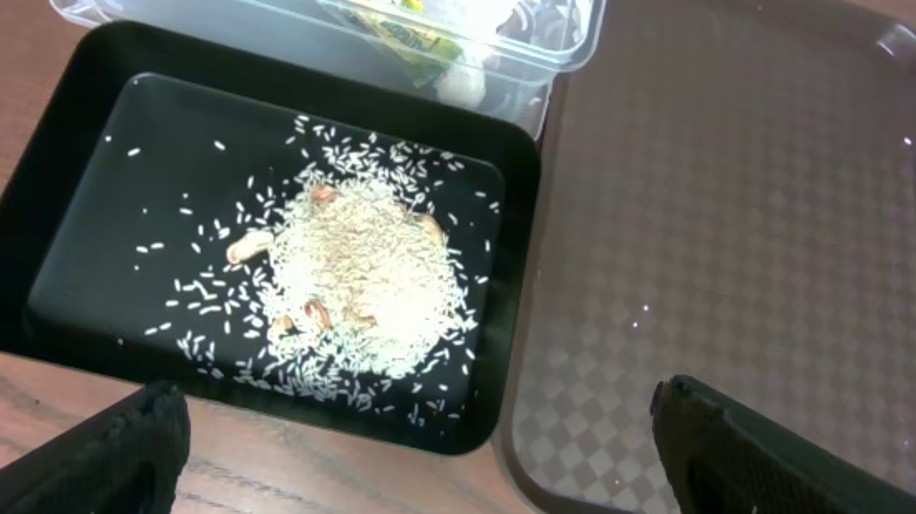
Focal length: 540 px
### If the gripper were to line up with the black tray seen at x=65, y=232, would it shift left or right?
Left

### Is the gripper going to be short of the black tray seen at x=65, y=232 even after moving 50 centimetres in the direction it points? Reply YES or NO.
NO

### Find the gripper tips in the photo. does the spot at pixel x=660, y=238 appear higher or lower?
Higher

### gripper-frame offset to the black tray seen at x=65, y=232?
Left by 20.0 centimetres / down by 7.0 centimetres / forward by 19.8 centimetres

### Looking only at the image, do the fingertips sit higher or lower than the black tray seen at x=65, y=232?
Lower

